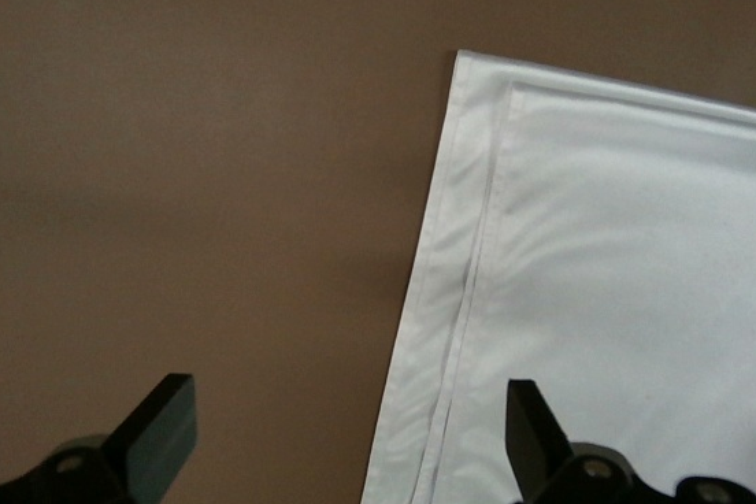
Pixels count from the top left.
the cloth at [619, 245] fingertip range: 32.5 centimeters.
